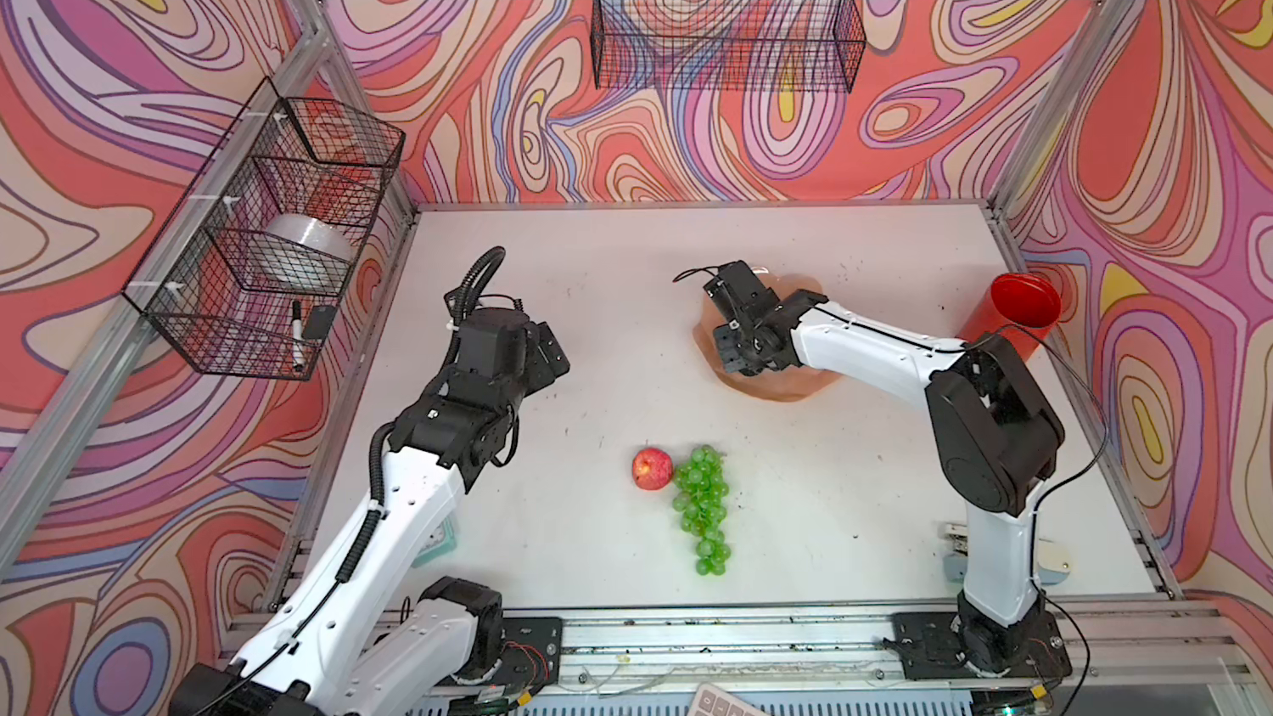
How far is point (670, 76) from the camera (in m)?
1.07
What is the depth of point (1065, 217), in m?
1.08
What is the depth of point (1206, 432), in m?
0.80
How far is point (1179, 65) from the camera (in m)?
0.83
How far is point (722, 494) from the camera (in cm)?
82.9
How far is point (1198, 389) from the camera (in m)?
0.80
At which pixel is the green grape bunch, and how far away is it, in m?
(699, 481), 0.824 m
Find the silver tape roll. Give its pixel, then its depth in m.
(297, 253), 0.712 m
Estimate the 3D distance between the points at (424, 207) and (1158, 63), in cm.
125.1
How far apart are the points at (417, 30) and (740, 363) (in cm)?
72.5
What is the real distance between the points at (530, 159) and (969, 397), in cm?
91.3
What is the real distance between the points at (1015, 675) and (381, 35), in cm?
124.0
